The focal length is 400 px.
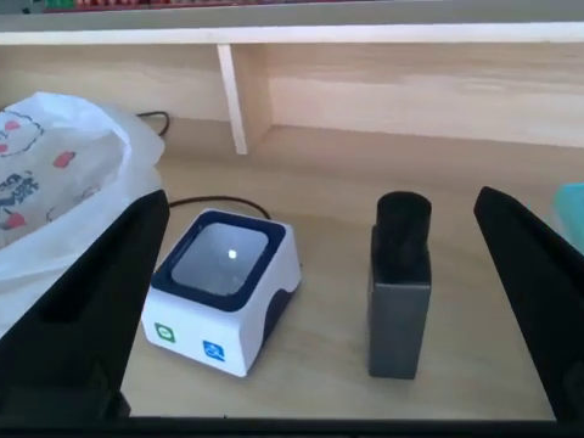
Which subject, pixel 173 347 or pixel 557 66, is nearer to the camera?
pixel 173 347

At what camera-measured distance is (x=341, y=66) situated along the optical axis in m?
0.504

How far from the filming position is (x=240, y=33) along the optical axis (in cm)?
46.9

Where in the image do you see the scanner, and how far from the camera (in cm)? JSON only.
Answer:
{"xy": [226, 290], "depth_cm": 26.5}

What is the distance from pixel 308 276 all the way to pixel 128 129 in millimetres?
210

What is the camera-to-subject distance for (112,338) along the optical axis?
0.282ft

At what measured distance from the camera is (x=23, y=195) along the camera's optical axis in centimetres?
46.9

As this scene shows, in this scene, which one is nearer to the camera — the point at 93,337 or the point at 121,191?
the point at 93,337

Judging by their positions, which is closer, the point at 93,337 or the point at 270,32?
the point at 93,337

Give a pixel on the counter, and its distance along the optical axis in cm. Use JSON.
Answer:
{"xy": [315, 396], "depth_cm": 26.2}

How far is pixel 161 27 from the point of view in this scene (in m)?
0.525

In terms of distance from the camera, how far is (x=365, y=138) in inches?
20.85

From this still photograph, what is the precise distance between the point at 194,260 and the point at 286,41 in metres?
0.301

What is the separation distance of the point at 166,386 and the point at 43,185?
1.040 feet

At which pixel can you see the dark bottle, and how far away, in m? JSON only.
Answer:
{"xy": [399, 319], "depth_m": 0.223}

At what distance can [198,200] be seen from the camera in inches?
18.47

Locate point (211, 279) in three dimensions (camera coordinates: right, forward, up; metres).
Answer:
(-0.055, 0.273, -0.041)

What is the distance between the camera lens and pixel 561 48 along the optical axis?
0.407 metres

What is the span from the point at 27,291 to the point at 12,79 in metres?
0.648

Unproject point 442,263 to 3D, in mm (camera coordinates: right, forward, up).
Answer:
(129, 341, -38)
